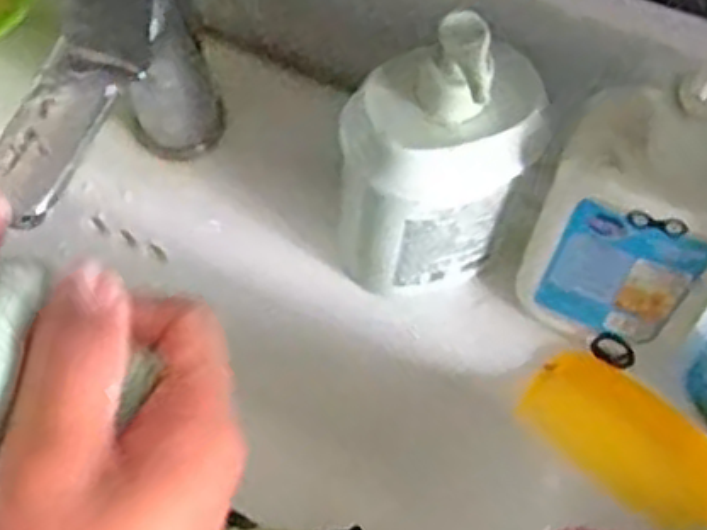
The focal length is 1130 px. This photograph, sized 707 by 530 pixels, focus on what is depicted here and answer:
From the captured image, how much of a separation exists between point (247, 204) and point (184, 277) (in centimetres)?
5.2

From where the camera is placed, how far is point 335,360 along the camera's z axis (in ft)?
1.966

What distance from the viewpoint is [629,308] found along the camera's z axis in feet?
1.722

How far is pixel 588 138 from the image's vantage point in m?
0.482

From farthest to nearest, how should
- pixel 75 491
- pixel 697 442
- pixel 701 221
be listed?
pixel 697 442 > pixel 701 221 > pixel 75 491

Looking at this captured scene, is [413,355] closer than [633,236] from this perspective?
No

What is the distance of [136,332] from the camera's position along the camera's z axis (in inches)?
12.16

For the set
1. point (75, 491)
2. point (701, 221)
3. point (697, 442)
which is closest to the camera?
point (75, 491)

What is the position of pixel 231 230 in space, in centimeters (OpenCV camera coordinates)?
(-6.5, -1.9, 59.7)

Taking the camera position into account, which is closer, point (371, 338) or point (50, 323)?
point (50, 323)

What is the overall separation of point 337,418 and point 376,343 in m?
0.049

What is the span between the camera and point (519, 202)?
0.556 m

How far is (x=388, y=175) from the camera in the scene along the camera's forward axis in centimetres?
47.6

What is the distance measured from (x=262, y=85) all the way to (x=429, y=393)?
0.187m

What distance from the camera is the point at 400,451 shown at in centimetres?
59.1

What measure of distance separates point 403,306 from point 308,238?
62mm

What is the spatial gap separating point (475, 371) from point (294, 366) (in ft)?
0.328

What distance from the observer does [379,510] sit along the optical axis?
59.9 cm

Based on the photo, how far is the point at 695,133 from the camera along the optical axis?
45.0 cm

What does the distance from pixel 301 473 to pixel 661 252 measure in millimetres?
235

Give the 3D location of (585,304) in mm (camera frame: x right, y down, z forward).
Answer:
(108, 19, 541)

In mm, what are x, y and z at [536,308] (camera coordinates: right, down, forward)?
(88, 21, 555)

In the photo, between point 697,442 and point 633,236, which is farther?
point 697,442
